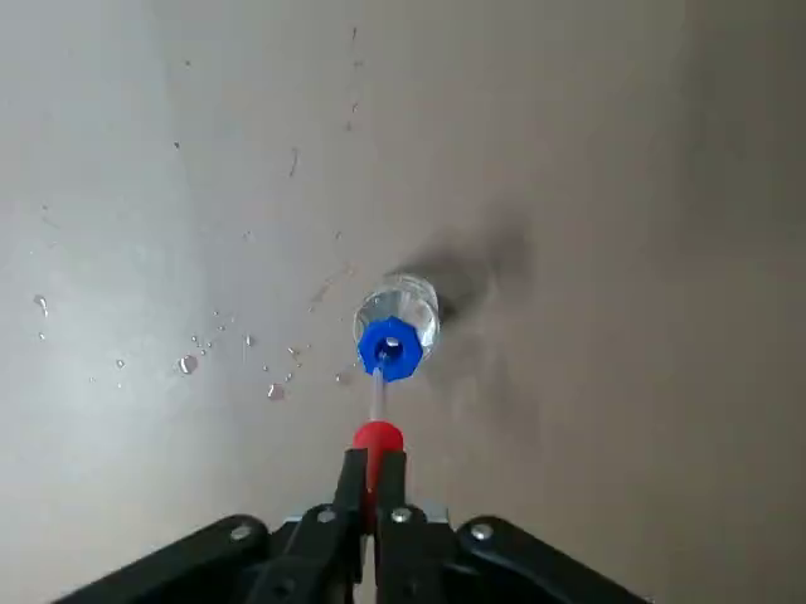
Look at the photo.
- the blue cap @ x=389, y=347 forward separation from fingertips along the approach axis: 4.9 in
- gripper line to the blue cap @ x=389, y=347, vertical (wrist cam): 0.6 in up
